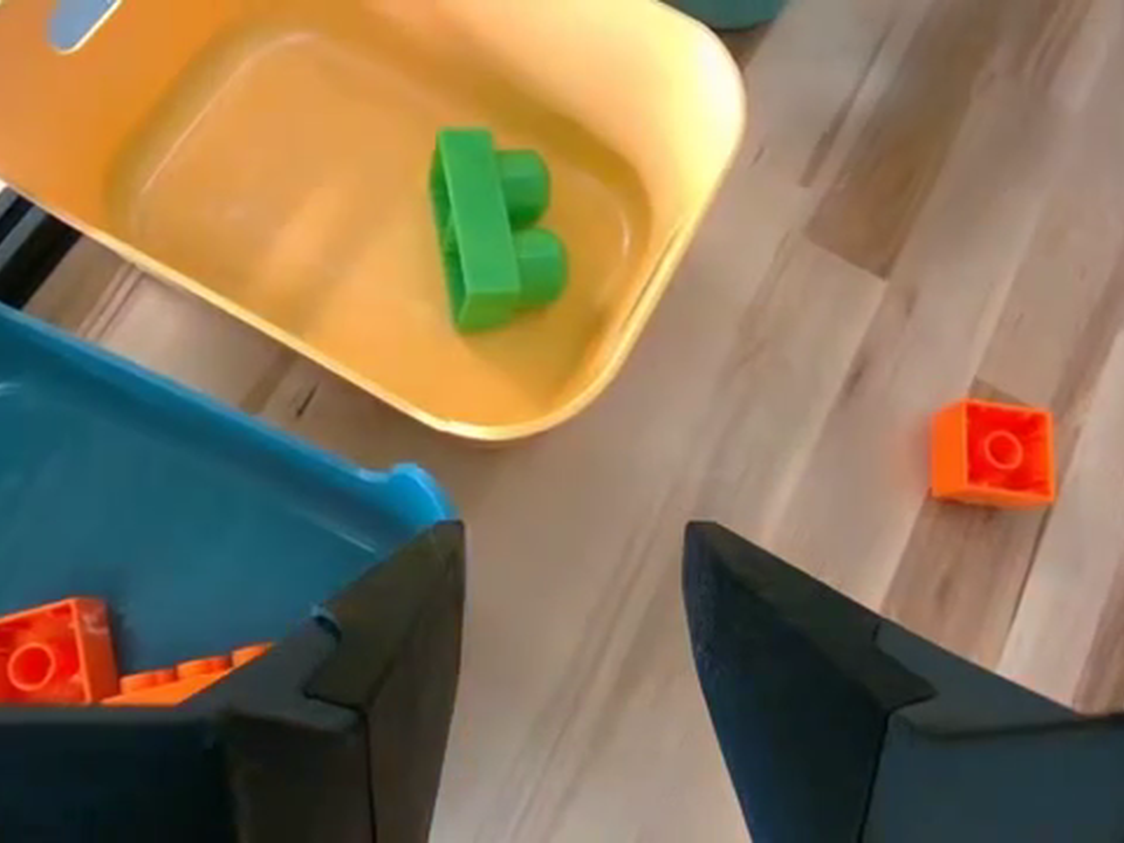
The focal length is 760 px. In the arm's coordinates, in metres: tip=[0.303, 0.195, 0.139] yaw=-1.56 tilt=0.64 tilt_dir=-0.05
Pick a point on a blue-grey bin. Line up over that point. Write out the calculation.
Blue-grey bin: pixel (19, 516)
Spot straight below the gripper: (531, 617)
Offset right in the image ~ -0.172 m
Offset up in the image ~ 0.033 m
Image right, in the arm's axes = (cos(yaw), sin(yaw)) = (cos(-1.56), sin(-1.56)) = (0.011, -1.000)
Image up, in the arm's axes = (-sin(yaw), cos(yaw)) = (1.000, 0.011)
Move = offset right * image right + offset up * image up = -0.172 * (0.011, -1.000) + 0.033 * (1.000, 0.011) = (0.031, 0.172) m
Goal = tip + move = (0.303, 0.195) + (0.031, 0.172) = (0.334, 0.367) m
Distance to move = sqrt(0.031**2 + 0.172**2) = 0.175 m
Lined up already (within 0.02 m)? 0.175 >= 0.02, so no
